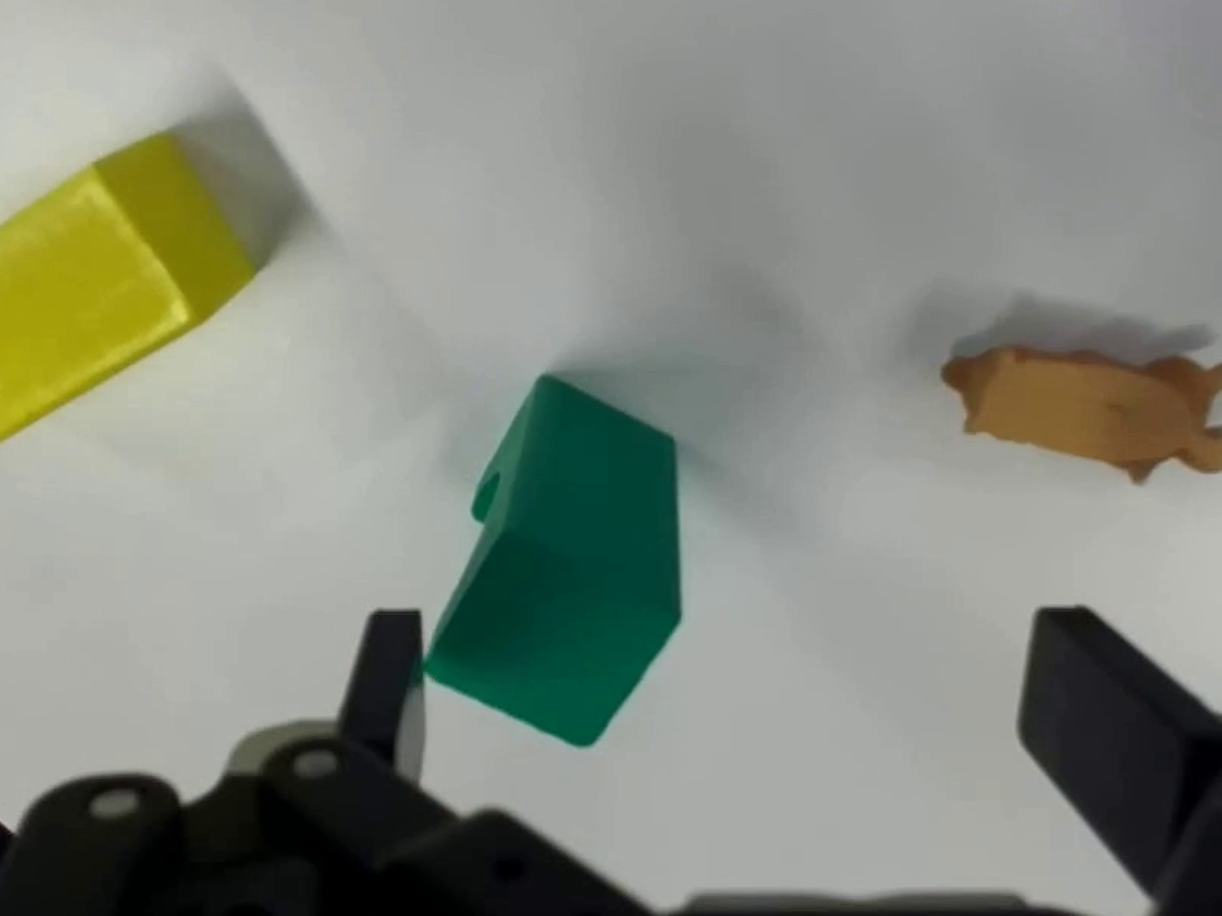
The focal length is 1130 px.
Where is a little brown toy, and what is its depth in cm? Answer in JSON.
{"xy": [1072, 403], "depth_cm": 18.8}
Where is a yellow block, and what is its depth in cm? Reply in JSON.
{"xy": [109, 268], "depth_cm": 17.9}
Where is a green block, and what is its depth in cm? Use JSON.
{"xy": [560, 621], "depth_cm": 16.5}
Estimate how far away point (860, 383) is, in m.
0.20
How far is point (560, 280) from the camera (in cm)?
20.3
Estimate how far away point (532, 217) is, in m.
0.20
